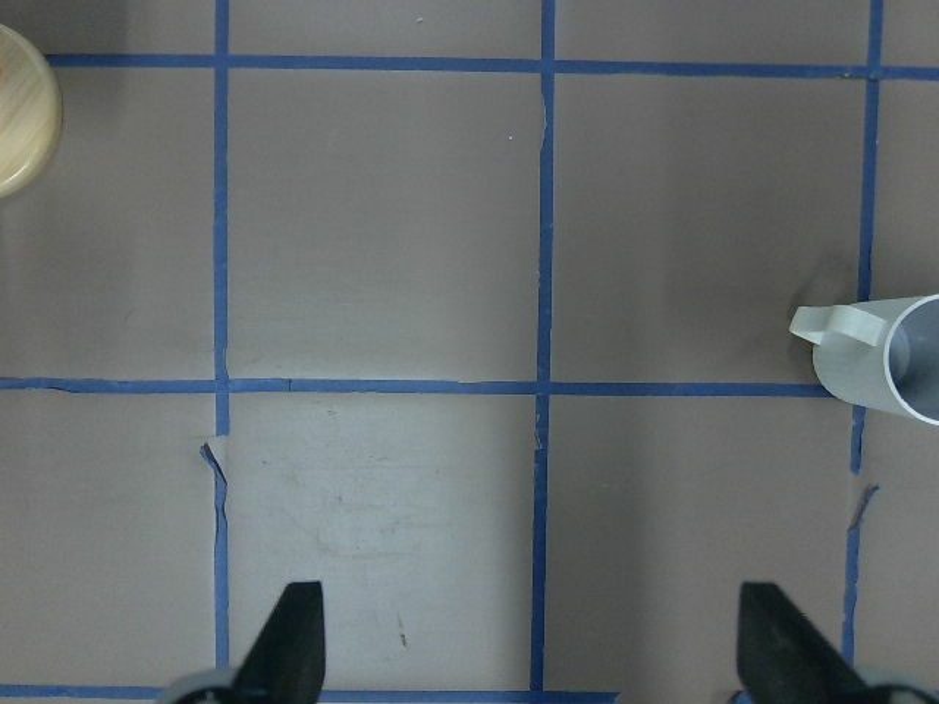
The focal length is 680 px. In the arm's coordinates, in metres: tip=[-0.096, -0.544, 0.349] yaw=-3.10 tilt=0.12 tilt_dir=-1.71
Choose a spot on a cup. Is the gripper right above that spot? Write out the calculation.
Cup: at (875, 355)
Going straight down, the gripper lands at: (485, 432)
Offset right in the picture ≈ 0.242 m
Offset up in the picture ≈ 0.052 m
Picture right, in the arm's axes = (cos(yaw), sin(yaw)) = (cos(-3.10), sin(-3.10)) = (-0.999, -0.042)
Picture up, in the arm's axes = (-sin(yaw), cos(yaw)) = (0.042, -0.999)
Move = offset right × picture right + offset up × picture up = 0.242 × (-0.999, -0.042) + 0.052 × (0.042, -0.999) = (-0.240, -0.062) m
Target = tip + move = (-0.096, -0.544) + (-0.240, -0.062) = (-0.336, -0.606) m
Length of the move = √((-0.240)² + (-0.062)²) = 0.248 m
Lined up (within 0.02 m)? 0.248 ≥ 0.02, so no
